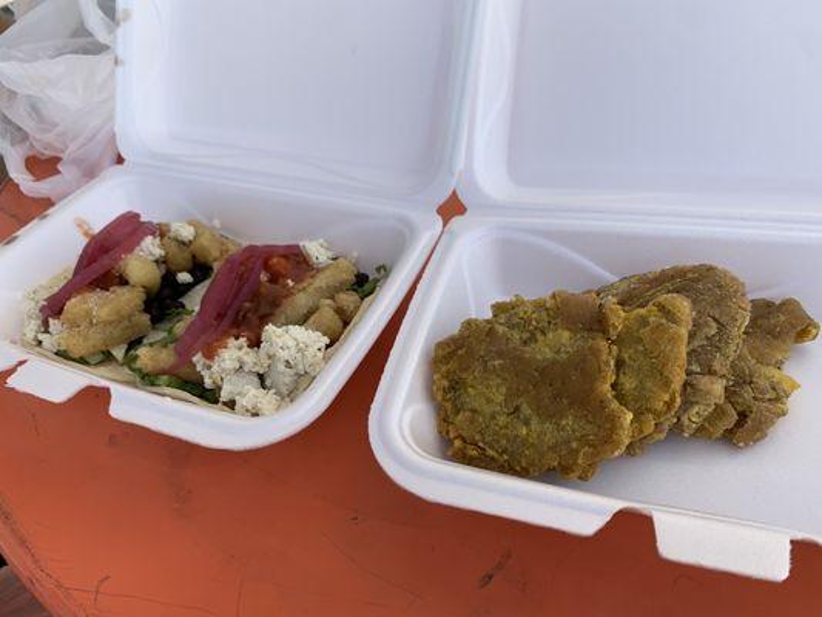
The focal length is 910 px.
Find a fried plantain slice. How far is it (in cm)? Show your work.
Location: (534, 387)
Opposite edges: (438, 417), (614, 361)
Apparent size = sqrt((614 - 438)^2 + (417 - 361)^2) = 185 px
True size: about 7.8 cm
Distance from the camera = focal length * true size / apparent size = 910 * 7.8 / 185 = 38.4 cm
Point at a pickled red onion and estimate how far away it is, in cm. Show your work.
Location: (227, 296)
Opposite edges: (176, 366), (269, 246)
Apparent size = sqrt((269 - 176)^2 + (366 - 246)^2) = 152 px
True size: about 7.9 cm
Distance from the camera = focal length * true size / apparent size = 910 * 7.9 / 152 = 47.3 cm
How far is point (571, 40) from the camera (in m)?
0.462
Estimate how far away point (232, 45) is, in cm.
52.8
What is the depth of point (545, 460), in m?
0.376
